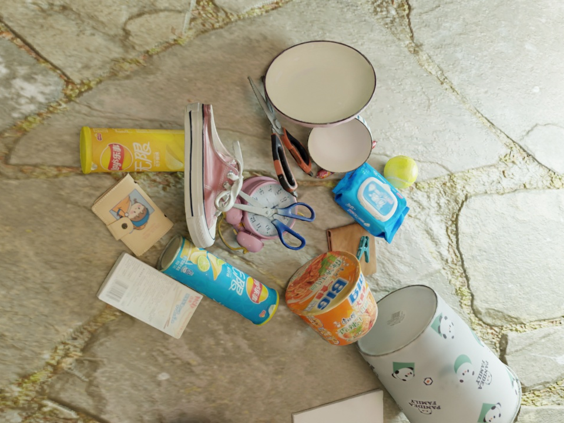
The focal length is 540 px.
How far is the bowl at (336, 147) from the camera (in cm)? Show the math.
Edges: (309, 155), (372, 137)
Real size across the line of sight ≈ 11.9 cm
Apparent size = √((372 − 309)² + (155 − 137)²) = 66 px
Distance = focal length × real size ÷ apparent size = 540 × 11.9 ÷ 66 = 97.4 cm
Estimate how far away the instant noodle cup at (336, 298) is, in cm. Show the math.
Edges: (303, 265), (369, 331)
Real size across the line of sight ≈ 17.0 cm
Apparent size = √((369 − 303)² + (331 − 265)²) = 93 px
Distance = focal length × real size ÷ apparent size = 540 × 17.0 ÷ 93 = 98.7 cm
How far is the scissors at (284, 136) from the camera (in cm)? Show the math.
Edges: (261, 80), (296, 197)
Real size across the line of sight ≈ 21.4 cm
Apparent size = √((296 − 261)² + (197 − 80)²) = 122 px
Distance = focal length × real size ÷ apparent size = 540 × 21.4 ÷ 122 = 94.7 cm
